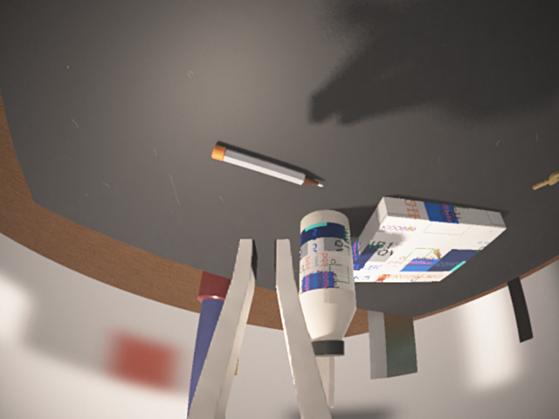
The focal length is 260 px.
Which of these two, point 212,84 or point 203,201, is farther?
point 203,201

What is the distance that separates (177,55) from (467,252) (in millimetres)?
380

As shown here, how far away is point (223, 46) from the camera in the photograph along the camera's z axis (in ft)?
0.431

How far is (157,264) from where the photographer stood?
246.0 centimetres

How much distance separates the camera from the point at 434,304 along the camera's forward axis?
1.848 ft

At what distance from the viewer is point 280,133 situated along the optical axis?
186 mm

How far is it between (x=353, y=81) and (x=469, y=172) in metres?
0.151

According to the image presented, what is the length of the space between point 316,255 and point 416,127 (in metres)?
0.140

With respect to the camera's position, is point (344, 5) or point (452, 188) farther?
point (452, 188)

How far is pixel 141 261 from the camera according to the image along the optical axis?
8.004 feet

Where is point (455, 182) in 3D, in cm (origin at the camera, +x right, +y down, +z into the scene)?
(17.3, -2.6, 21.0)

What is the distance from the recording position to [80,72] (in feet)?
0.440

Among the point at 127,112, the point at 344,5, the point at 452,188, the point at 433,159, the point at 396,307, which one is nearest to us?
the point at 344,5

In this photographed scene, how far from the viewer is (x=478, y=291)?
49.8 centimetres

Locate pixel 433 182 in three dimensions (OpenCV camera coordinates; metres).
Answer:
(0.147, -0.025, 0.214)

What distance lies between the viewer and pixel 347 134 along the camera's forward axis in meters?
0.182

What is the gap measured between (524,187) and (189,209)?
0.392m

